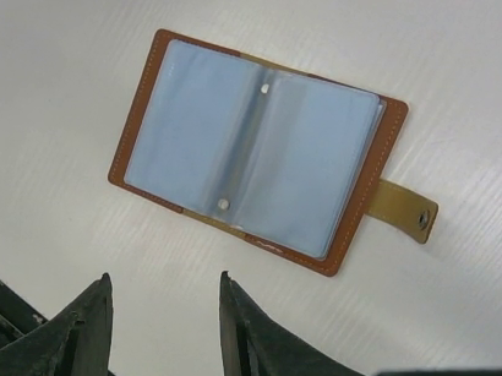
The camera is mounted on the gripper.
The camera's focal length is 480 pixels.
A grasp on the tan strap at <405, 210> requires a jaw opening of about 2.1cm.
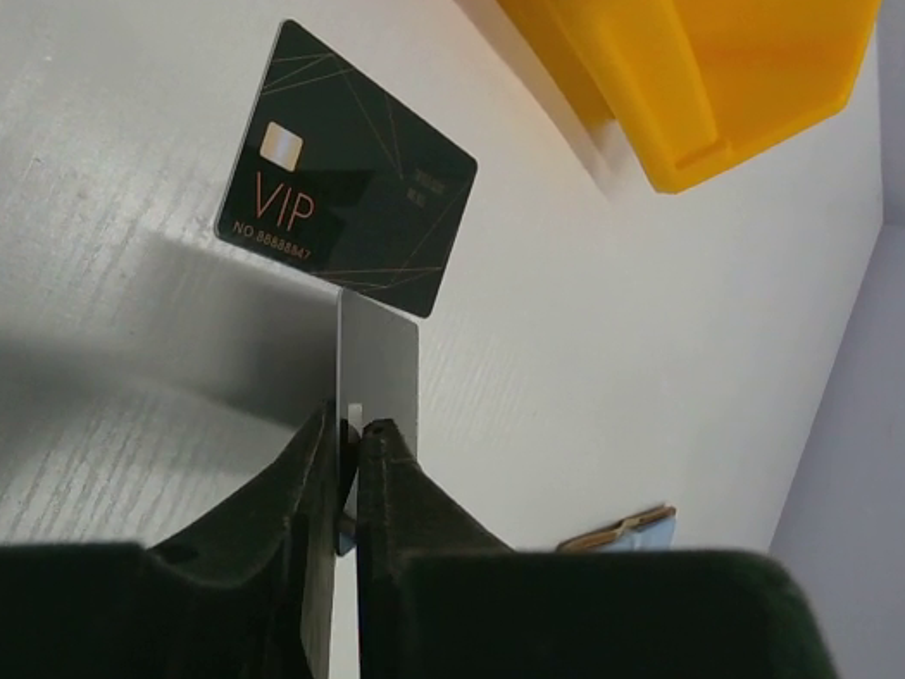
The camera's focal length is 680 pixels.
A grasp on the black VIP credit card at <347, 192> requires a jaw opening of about 5.3cm.
